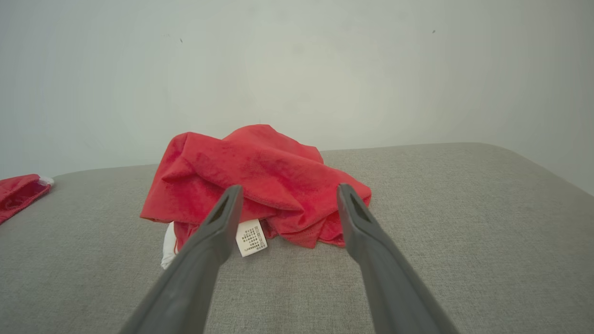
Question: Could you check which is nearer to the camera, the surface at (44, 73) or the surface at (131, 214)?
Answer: the surface at (131, 214)

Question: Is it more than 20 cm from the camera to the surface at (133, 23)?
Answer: yes

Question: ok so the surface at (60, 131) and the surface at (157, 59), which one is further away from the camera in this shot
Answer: the surface at (60, 131)

